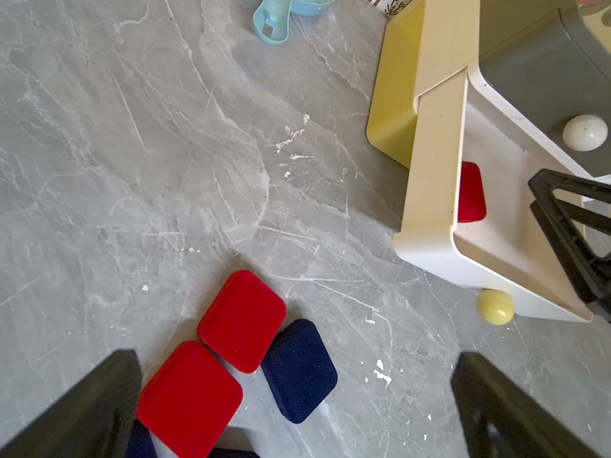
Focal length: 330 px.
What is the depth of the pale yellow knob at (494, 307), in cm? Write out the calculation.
Actual span ≈ 2.8 cm
Opposite edges: (478, 307), (514, 307)
Span in the image = 514 − 478 = 36 px
Distance from the camera = focal length × actual span ÷ span in the image = 330 × 2.8 ÷ 36 = 25.7 cm
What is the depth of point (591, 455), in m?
0.06
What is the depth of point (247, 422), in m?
0.26
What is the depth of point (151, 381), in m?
0.23
